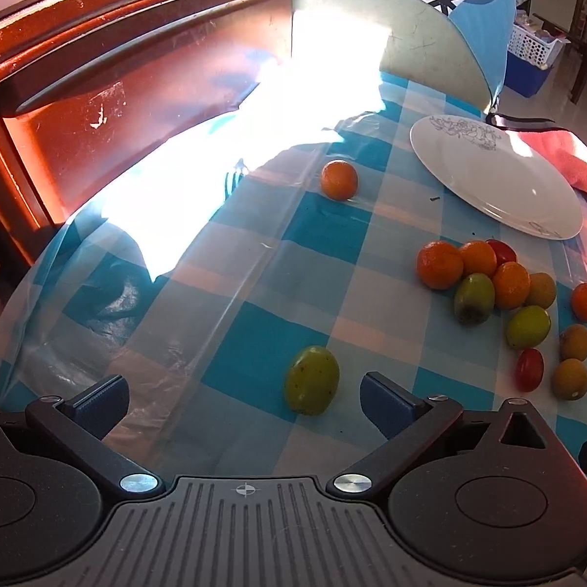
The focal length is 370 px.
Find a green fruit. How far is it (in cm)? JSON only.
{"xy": [313, 373], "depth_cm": 17.3}
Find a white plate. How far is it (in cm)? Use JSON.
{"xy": [489, 168], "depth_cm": 30.5}
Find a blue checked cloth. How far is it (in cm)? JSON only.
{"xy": [182, 289], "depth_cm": 23.5}
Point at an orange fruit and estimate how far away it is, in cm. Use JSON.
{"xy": [440, 265], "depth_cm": 21.1}
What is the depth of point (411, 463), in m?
0.06
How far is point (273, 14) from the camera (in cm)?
37.1
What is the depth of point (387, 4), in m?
0.36
